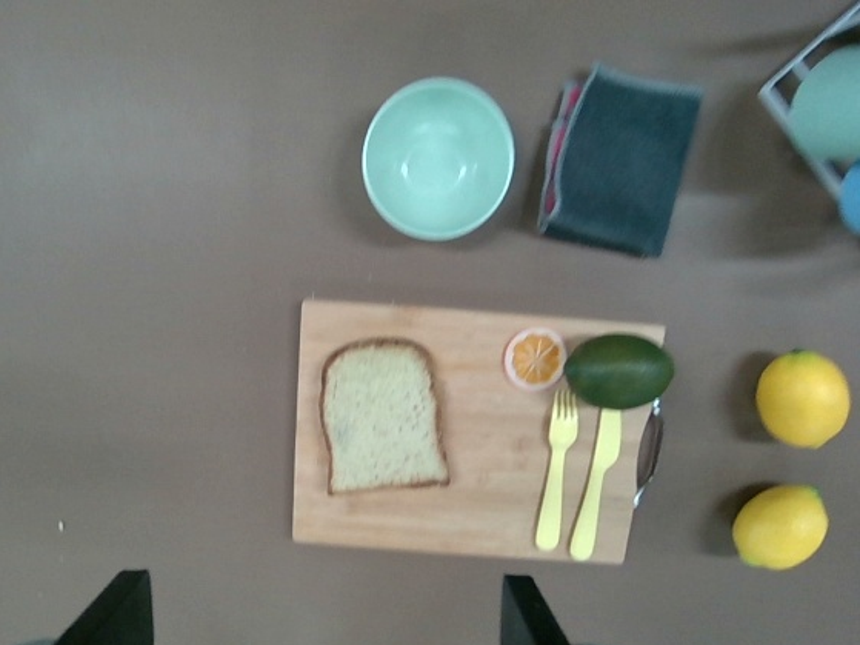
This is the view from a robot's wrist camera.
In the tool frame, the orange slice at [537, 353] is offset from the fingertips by 165 millimeters right, 33 millimeters up and 380 millimeters forward.
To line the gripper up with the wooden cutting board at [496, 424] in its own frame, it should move 131 millimeters right and 35 millimeters down.
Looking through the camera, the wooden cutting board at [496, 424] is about 558 millimeters away.
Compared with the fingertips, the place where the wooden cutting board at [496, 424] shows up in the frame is higher.
